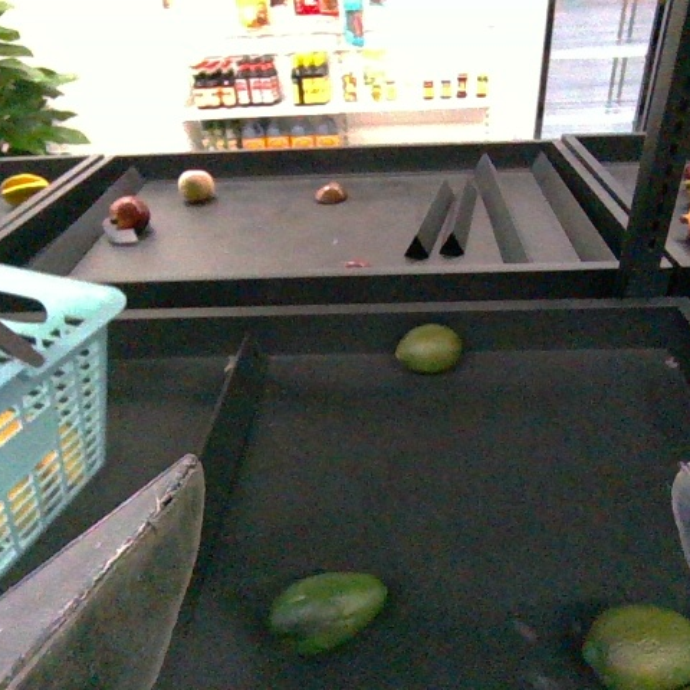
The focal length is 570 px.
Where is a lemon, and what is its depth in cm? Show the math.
Pixel: (430, 348)
Edges: (397, 348), (460, 348)
Apparent size = 460 − 397 = 63 px
True size ≈ 8.8 cm
Depth = focal length × true size / apparent size = 570 × 8.8 / 63 = 79.6 cm
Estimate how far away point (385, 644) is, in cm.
47.8
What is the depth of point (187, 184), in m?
1.311
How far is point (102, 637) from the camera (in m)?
0.070
